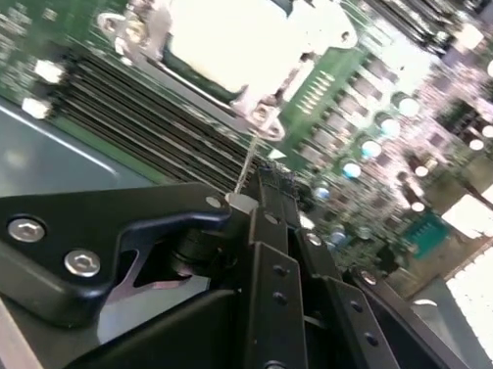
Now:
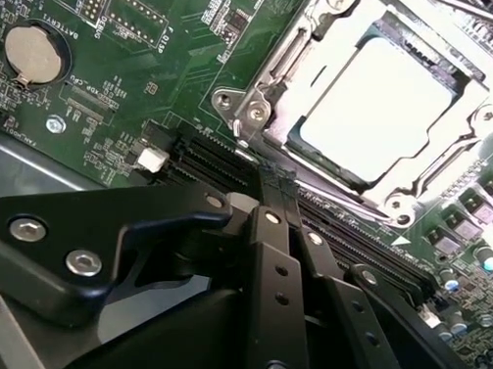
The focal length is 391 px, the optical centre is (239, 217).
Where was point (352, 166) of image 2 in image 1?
[217, 79]
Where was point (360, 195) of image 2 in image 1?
[230, 107]
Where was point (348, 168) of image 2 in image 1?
[214, 81]
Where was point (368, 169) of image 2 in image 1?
[230, 82]
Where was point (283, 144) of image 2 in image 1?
[160, 60]
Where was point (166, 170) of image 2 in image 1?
[67, 86]
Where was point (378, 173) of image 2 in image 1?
[241, 85]
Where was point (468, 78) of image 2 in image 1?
out of view
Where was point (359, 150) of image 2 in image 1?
[220, 63]
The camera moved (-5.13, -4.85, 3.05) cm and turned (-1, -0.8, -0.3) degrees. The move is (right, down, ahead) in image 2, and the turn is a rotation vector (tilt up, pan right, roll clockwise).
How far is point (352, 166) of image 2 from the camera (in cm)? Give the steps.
In image 1: (217, 79)
Lens distortion: small
Corrected for the turn = (217, 79) rotated by (1, 0.8, 0.3) degrees = (223, 71)
Disparity in x = 223 − 352 = -129 px
Pixels from centre = 223 − 239 = -16 px
Depth = (focal length × move right − pixels from centre × move ahead) ÷ disparity = (391 × (-5.13) − (-16) × 3.05) ÷ (-129) = (-2005.83 − (-48.8)) ÷ (-129) = -1957.03 ÷ (-129) = 15.2 cm
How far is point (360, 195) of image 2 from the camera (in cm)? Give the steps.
In image 1: (230, 107)
Lens distortion: small
Corrected for the turn = (230, 107) rotated by (1, 0.8, 0.3) degrees = (236, 100)
Disparity in x = 236 − 360 = -124 px
Pixels from centre = 236 − 239 = -3 px
Depth = (focal length × move right − pixels from centre × move ahead) ÷ disparity = (391 × (-5.13) − (-3) × 3.05) ÷ (-124) = (-2005.83 − (-9.15)) ÷ (-124) = -1996.68 ÷ (-124) = 16.1 cm
